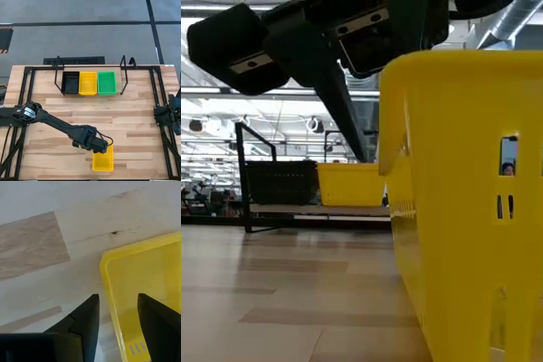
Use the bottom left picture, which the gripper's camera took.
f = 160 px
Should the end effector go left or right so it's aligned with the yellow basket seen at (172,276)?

right

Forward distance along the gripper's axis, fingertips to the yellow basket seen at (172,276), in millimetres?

approximately 87 mm

